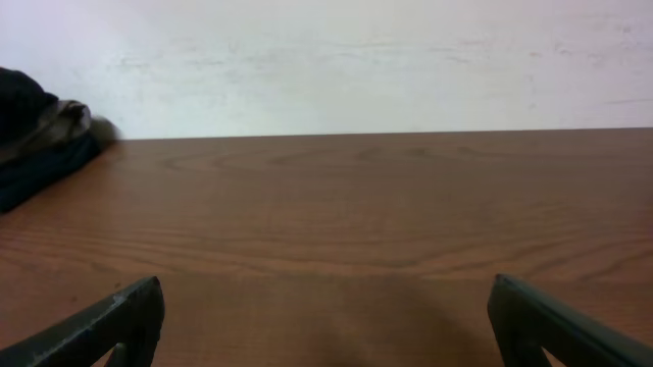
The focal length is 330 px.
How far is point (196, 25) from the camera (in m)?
0.542
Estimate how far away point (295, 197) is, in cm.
45.0
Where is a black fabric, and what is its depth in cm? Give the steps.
Pixel: (35, 171)
Opposite edges: (35, 154), (52, 183)
Apparent size = sqrt((52 - 35)^2 + (183 - 154)^2) = 34 px
True size ≈ 4.9 cm
Distance = focal length * true size / apparent size = 330 * 4.9 / 34 = 47.6 cm
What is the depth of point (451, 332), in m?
0.265
